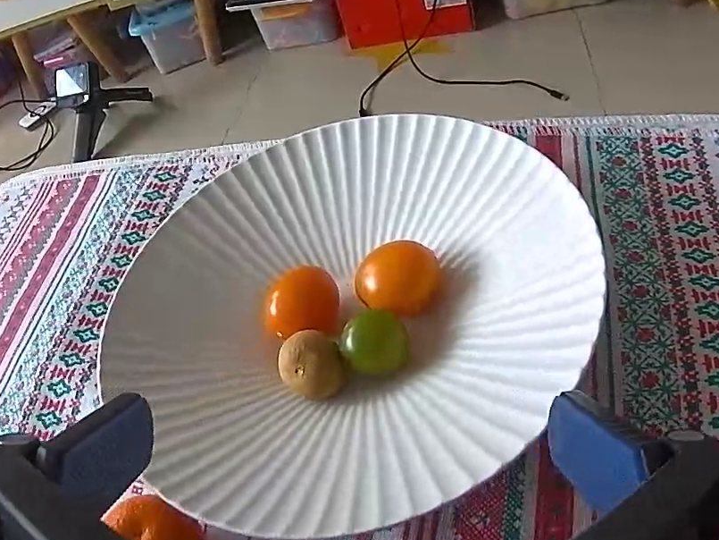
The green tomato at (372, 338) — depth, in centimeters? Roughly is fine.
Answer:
26 centimeters
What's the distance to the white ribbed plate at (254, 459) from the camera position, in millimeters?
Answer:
236 millimeters
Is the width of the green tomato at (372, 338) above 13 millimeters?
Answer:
yes
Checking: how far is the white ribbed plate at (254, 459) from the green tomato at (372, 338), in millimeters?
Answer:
65 millimeters
